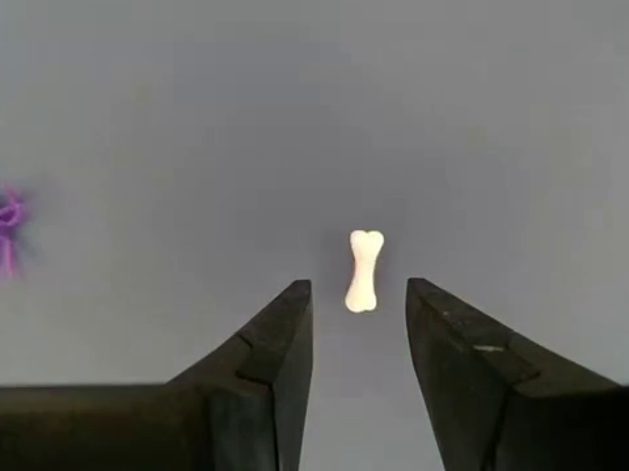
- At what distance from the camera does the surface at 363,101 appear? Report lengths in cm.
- Around 11.3 cm.
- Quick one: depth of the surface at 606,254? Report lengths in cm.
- Around 12.9 cm.
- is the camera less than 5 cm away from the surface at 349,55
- No.
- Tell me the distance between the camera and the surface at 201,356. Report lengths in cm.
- Around 13.4 cm.
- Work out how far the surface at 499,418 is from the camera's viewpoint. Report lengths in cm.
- Around 6.2 cm.
